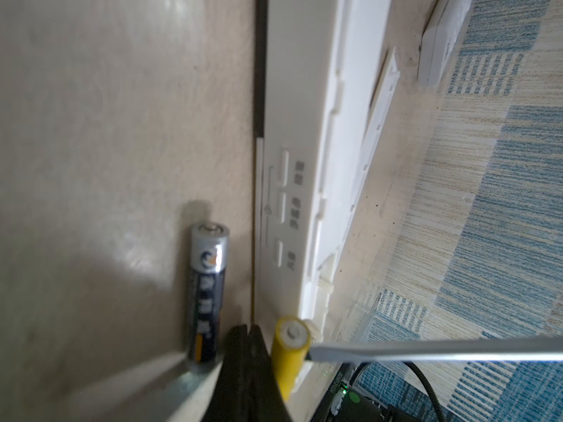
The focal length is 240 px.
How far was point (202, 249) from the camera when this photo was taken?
0.056 m

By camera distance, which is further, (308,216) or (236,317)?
(236,317)

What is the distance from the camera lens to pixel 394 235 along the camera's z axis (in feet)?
1.652

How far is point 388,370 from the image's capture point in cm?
66.7

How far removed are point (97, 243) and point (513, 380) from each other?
76.0 centimetres

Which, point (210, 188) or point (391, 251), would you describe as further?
point (391, 251)

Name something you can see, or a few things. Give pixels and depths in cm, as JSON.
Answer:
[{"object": "yellow battery", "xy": [288, 351], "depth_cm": 7.3}, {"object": "dark battery", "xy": [207, 292], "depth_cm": 6.0}]

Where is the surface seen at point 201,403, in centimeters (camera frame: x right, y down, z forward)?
(-3.1, 7.0, 9.0)

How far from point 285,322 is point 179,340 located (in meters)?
0.033

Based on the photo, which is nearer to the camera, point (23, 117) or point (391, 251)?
point (23, 117)

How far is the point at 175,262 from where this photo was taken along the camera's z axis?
0.059m

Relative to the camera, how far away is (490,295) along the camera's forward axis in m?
0.546

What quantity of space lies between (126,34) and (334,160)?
5.3cm

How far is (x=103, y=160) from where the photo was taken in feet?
0.125

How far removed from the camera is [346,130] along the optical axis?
66 millimetres

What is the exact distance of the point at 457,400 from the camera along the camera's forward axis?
1.979ft

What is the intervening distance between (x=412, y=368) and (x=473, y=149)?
40.4 cm

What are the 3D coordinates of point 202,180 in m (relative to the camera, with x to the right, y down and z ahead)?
(-0.021, -0.007, 0.059)
